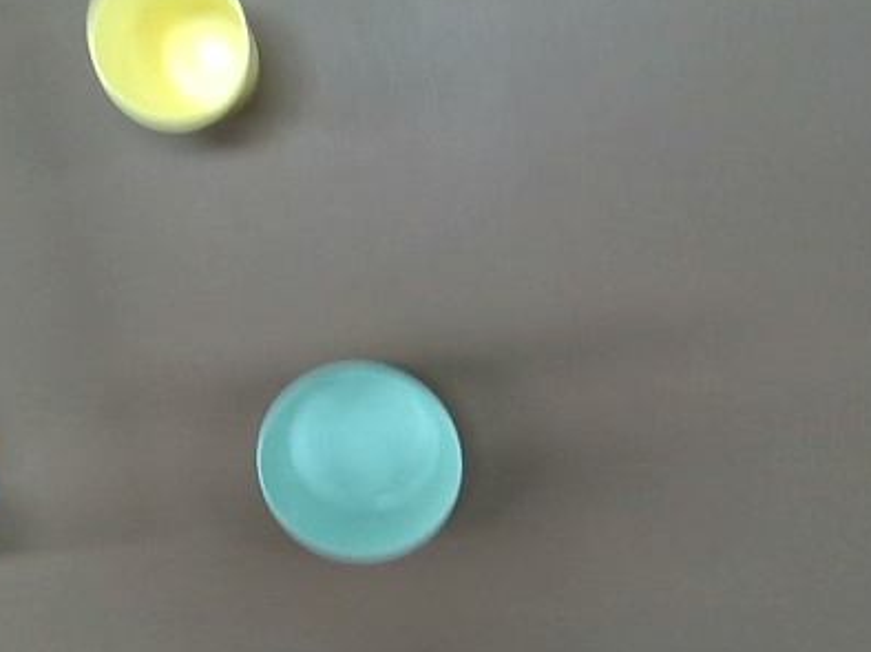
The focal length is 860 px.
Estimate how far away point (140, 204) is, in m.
0.51
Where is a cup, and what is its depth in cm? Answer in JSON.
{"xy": [173, 40], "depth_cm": 47.4}
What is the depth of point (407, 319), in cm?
52.5
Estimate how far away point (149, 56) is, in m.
0.47
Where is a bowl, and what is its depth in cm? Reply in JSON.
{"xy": [359, 460], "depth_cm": 54.6}
